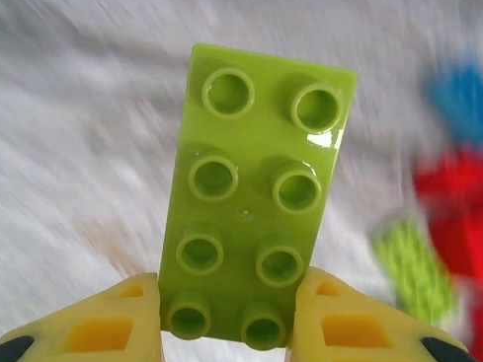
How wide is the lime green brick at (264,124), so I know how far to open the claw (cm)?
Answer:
3.1cm.
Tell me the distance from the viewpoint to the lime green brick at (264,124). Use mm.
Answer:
75mm.
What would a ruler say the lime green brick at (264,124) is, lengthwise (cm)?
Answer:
6.1cm.
